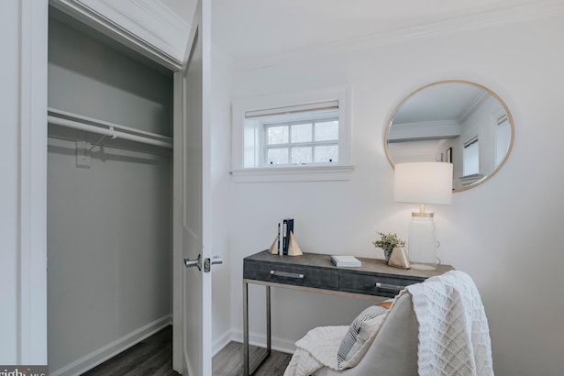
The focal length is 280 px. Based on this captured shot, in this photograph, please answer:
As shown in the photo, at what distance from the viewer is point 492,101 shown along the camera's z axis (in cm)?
182

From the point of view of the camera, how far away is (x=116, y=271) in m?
2.21

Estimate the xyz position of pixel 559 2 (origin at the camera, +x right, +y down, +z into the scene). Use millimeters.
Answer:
(1657, -1107, 1678)

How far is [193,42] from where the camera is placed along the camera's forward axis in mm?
1458

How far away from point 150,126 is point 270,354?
2.24m

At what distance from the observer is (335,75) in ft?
7.17

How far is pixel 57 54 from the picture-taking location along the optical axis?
71.3 inches

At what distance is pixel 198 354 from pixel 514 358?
1.90 metres

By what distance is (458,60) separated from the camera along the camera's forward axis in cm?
189

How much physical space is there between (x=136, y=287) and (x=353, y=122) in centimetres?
228

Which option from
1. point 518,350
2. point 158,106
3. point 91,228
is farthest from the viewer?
point 158,106

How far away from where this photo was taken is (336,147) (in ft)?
7.60

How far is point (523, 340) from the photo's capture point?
1.72 meters

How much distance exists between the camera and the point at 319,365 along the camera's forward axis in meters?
1.25

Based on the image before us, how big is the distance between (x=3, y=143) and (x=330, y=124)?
199 centimetres

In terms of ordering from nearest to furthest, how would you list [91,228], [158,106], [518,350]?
1. [518,350]
2. [91,228]
3. [158,106]

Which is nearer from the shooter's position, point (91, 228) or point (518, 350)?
point (518, 350)

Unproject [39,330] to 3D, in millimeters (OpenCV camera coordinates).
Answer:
(-930, 548, 1047)

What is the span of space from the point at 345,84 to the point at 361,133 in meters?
0.40

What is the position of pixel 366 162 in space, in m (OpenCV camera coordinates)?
(0.64, -0.19, 2.09)

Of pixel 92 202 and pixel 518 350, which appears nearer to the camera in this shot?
pixel 518 350

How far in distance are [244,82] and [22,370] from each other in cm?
229
